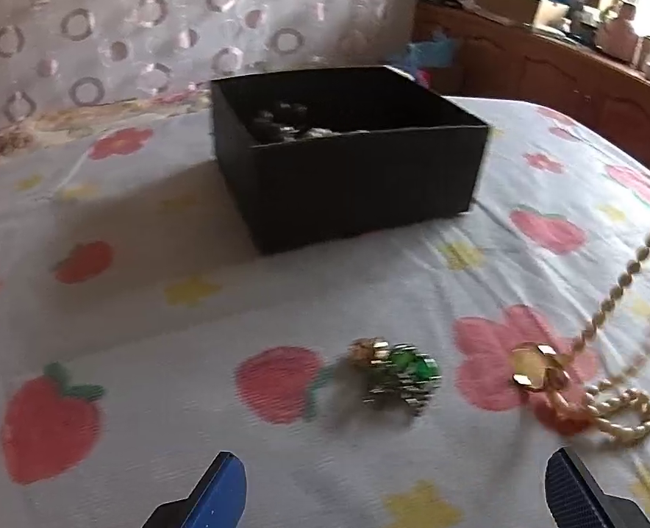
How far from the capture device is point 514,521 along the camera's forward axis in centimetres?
11.5

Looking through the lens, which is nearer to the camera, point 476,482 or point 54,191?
point 476,482

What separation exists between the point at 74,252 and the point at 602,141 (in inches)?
18.74

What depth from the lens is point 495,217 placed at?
25.5 cm

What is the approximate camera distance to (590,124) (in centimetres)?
127.6

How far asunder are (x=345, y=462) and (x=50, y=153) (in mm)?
360

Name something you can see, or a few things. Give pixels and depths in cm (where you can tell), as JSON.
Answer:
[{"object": "black box", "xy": [347, 153], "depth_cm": 19.9}, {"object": "wooden cabinet", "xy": [619, 79], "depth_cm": 112.4}, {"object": "strand", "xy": [634, 270]}]

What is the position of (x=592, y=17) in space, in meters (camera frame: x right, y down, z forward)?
(1.023, -1.080, 1.428)

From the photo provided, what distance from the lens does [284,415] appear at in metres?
0.15

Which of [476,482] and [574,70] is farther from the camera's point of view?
[574,70]

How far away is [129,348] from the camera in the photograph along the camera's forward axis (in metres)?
0.17

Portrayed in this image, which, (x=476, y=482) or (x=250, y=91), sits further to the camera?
(x=250, y=91)

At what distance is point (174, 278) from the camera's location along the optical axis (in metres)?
0.20

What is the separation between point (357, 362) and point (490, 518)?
74mm

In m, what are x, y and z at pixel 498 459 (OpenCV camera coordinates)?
(0.057, 0.065, 0.133)

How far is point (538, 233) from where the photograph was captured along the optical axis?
9.62 inches

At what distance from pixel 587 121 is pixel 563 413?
1486mm

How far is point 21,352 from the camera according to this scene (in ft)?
0.55
